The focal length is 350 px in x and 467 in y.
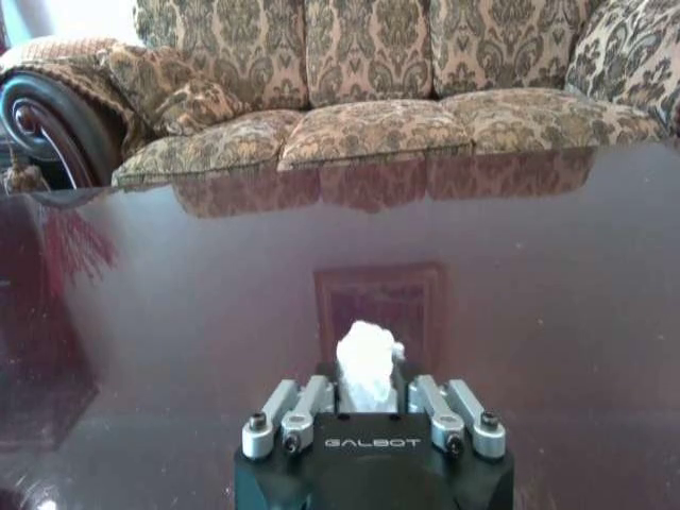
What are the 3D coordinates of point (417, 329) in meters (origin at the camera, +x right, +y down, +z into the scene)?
(0.064, 0.045, 0.302)

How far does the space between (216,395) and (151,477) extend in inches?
2.32

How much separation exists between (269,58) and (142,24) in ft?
1.87

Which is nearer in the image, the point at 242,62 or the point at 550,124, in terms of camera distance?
the point at 550,124

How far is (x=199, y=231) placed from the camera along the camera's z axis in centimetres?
49.6

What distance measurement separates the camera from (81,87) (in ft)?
3.46

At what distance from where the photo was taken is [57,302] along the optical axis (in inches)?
15.13

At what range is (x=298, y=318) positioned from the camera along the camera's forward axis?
1.073 feet

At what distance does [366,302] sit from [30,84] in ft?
4.10

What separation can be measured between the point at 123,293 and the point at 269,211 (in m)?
0.21

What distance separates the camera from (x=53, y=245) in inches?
19.81

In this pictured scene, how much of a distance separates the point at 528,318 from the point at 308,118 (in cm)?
112.8

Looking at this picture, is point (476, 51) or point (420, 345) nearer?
point (420, 345)

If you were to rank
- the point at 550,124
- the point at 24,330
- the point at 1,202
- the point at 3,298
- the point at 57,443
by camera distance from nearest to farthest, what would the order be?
the point at 57,443, the point at 24,330, the point at 3,298, the point at 1,202, the point at 550,124

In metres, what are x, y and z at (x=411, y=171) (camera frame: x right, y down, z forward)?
(0.119, -0.119, 0.611)

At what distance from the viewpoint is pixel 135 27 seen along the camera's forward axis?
1.51 metres

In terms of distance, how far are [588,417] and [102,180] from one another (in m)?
1.32

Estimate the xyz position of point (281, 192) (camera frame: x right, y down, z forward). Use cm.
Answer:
(-10.7, -8.7, 58.6)

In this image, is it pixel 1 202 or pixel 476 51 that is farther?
pixel 476 51

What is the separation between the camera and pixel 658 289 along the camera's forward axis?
31.6 centimetres

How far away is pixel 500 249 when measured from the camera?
0.39m

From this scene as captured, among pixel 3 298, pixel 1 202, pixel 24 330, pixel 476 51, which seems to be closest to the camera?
pixel 24 330

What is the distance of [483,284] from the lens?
341 millimetres
